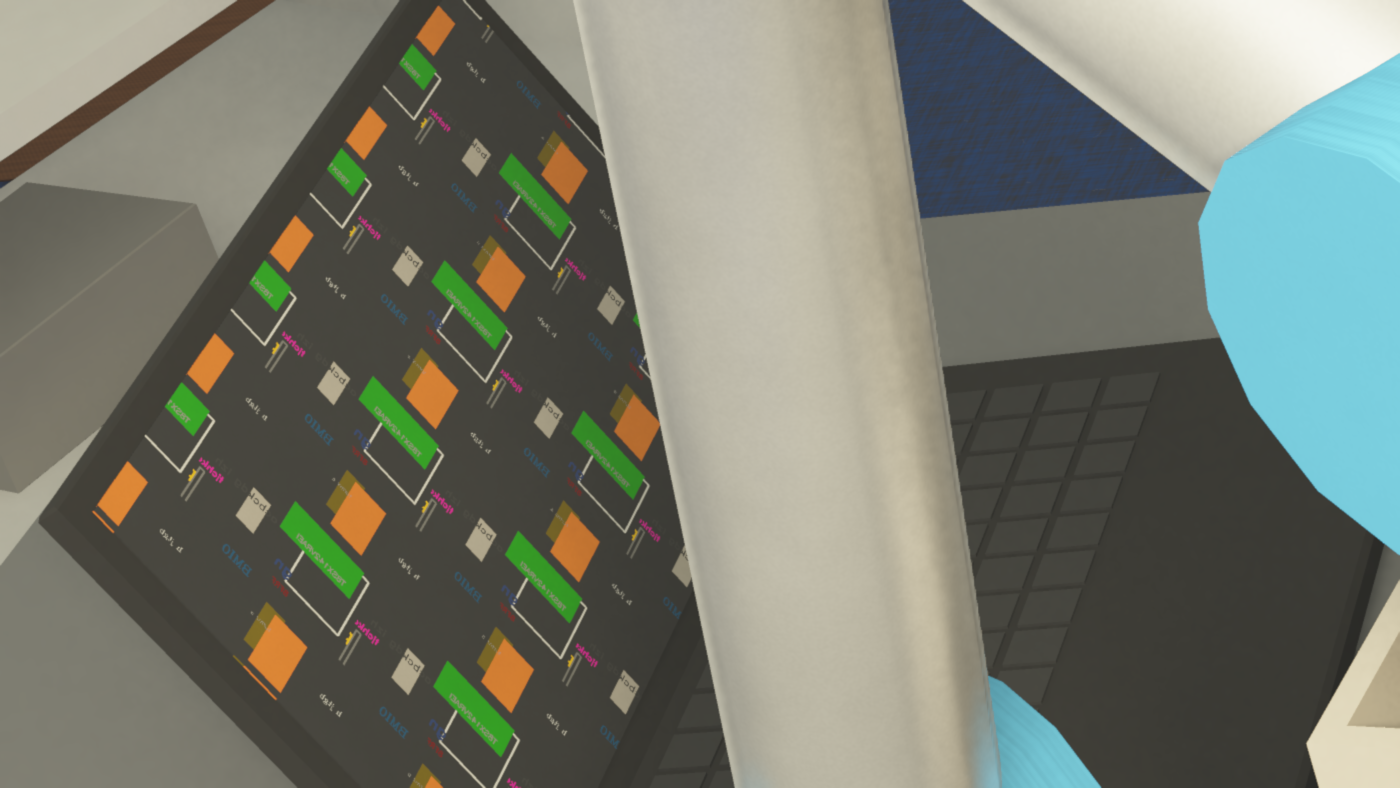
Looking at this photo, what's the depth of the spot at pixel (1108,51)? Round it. 2 feet
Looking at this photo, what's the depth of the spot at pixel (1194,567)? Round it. 4 feet
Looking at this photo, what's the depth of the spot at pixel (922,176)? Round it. 11 feet
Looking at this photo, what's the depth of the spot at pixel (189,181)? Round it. 7 feet
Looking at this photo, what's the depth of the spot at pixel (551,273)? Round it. 4 feet
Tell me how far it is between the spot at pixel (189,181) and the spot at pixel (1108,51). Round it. 5 feet
